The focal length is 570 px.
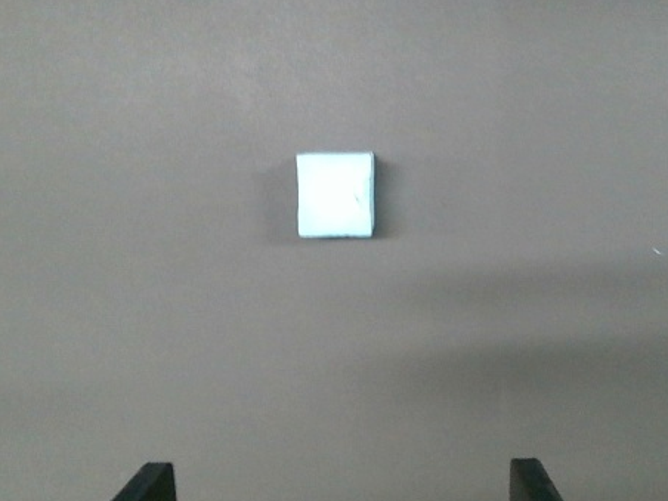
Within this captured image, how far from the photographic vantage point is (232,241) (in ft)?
1.706

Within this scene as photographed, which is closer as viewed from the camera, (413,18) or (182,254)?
(413,18)

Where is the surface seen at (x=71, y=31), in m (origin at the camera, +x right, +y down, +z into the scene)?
(-0.217, -0.181, 0.503)

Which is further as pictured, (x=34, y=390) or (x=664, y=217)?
(x=34, y=390)

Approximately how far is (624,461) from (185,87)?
52.6 cm

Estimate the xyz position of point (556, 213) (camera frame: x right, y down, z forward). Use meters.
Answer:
(0.193, -0.032, 0.485)

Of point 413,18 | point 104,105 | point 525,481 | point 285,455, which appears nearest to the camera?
point 525,481

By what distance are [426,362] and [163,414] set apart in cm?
25.7

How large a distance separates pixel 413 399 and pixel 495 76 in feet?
0.971

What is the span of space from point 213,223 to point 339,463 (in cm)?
25.6

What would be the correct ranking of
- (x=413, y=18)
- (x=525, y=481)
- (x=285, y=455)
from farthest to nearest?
(x=285, y=455) → (x=413, y=18) → (x=525, y=481)

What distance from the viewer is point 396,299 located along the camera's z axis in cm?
51.3

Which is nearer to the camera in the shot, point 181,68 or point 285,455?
point 181,68

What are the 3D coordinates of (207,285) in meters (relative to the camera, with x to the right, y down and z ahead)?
(-0.114, 0.033, 0.529)

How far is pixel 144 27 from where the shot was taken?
0.496 meters

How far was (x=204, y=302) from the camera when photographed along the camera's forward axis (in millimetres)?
532

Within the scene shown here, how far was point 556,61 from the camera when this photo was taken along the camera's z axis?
1.524 feet

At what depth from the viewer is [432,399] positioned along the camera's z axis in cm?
52.5

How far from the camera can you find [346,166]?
47.1 cm

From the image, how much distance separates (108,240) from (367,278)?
9.23 inches

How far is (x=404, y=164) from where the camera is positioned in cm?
49.3

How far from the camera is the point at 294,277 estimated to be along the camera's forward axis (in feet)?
1.705

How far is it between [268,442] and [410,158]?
0.299 metres
